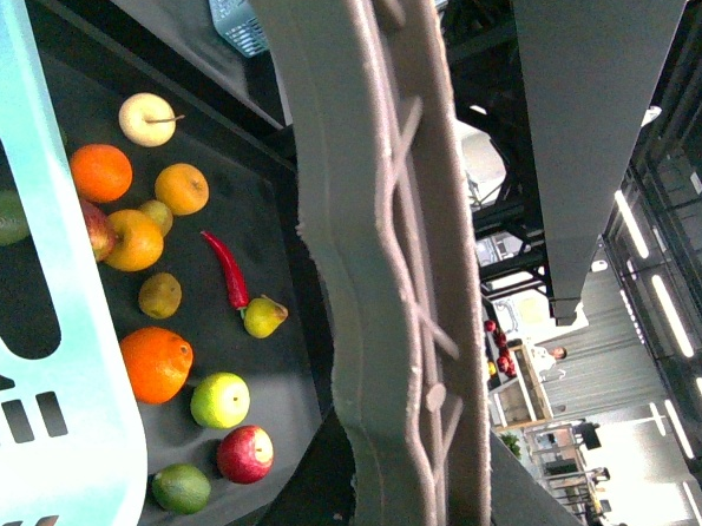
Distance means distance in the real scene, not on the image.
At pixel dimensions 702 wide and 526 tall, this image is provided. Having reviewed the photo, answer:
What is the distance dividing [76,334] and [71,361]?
15mm

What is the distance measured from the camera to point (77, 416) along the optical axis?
0.22 m

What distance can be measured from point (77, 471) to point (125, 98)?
2.161 feet

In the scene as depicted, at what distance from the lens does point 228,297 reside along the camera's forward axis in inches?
31.77

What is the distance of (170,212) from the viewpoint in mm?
696

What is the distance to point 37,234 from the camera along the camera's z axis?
20.3 cm

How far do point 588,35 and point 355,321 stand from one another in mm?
325

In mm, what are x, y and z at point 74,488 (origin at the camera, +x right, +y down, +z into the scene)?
(-130, 107, 217)

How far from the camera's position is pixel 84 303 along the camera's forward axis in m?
0.21

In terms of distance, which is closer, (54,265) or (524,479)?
(524,479)

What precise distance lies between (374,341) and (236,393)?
62.4 centimetres

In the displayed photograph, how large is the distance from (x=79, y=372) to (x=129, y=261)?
0.41 m

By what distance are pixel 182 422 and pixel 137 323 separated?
14.7cm

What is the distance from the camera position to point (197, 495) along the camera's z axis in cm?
55.2

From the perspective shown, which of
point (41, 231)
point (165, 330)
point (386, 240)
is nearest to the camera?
point (386, 240)

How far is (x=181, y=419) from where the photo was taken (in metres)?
0.63

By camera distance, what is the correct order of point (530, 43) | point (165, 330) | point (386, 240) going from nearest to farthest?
1. point (386, 240)
2. point (530, 43)
3. point (165, 330)

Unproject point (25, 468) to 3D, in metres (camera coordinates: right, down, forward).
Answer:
(-0.160, 0.101, 0.226)

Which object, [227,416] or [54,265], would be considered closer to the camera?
[54,265]

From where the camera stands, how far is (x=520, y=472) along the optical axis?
69 mm

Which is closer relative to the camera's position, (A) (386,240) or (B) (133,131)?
(A) (386,240)

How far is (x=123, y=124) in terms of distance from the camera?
682mm

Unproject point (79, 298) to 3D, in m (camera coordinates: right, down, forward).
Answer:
(-0.120, 0.016, 0.206)
